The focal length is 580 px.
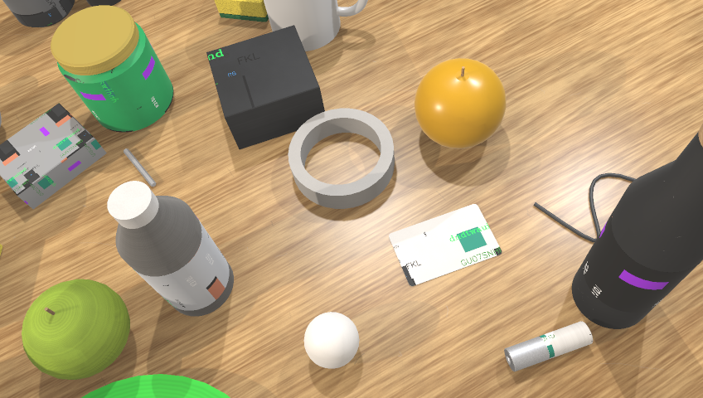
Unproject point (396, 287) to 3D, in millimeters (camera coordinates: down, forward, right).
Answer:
(75, 498, 39)

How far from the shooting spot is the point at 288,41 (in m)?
0.582

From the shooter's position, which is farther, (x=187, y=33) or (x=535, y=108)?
(x=187, y=33)

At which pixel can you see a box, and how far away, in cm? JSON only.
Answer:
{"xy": [265, 86], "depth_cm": 55.6}

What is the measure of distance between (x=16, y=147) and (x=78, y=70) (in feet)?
0.385

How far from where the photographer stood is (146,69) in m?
0.566

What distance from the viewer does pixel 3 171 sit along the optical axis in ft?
1.859

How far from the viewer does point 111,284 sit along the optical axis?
526mm

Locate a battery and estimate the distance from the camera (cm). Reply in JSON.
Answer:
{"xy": [548, 346], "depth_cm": 44.3}

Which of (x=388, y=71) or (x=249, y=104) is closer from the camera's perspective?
(x=249, y=104)

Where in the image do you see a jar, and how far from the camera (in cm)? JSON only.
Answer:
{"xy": [113, 68], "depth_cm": 53.9}

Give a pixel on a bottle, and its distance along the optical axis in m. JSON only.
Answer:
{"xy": [170, 249], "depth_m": 0.411}

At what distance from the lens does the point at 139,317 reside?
507 millimetres

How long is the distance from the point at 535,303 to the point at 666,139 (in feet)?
0.694

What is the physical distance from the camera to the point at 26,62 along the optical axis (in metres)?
0.682

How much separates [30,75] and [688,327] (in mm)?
711

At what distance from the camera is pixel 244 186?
56.5cm

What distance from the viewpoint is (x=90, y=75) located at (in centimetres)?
53.9

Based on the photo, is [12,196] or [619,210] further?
[12,196]

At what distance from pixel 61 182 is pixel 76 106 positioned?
4.08 inches

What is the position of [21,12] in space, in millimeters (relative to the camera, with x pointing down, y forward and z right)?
(-218, 682, -385)
